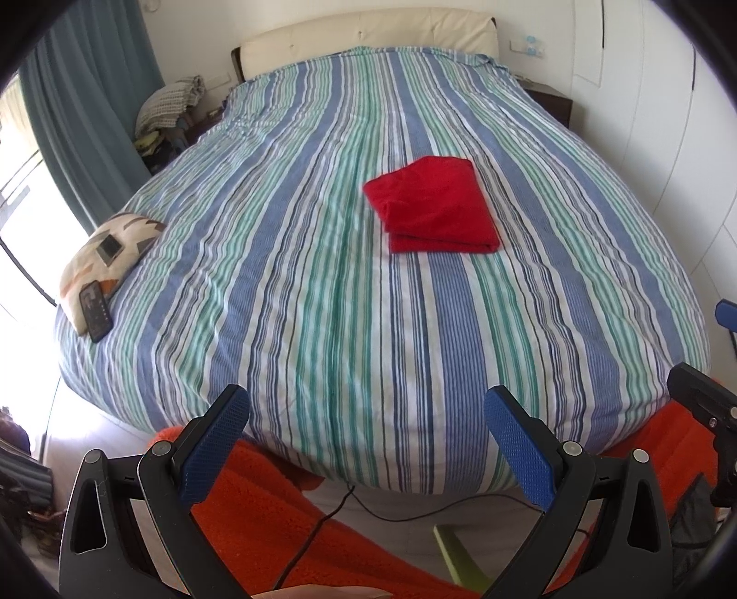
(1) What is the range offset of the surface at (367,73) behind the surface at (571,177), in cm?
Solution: 61.3 cm
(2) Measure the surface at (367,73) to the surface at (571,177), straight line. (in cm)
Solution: 117.7 cm
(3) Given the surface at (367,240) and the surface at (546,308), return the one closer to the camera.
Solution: the surface at (546,308)
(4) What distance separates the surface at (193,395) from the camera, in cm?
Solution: 34.6 cm
